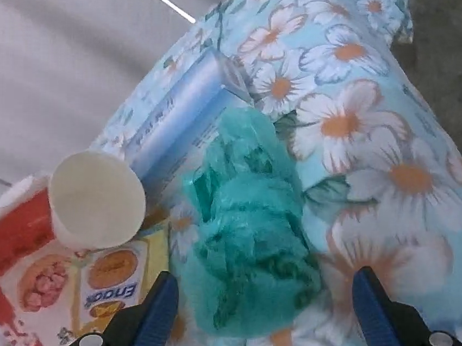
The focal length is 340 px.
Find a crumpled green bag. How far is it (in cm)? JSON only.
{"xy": [250, 237], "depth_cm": 14.8}
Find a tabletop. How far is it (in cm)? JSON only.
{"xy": [375, 139], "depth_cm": 16.3}
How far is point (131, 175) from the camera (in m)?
0.24
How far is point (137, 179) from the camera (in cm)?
24.4
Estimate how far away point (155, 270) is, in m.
0.21
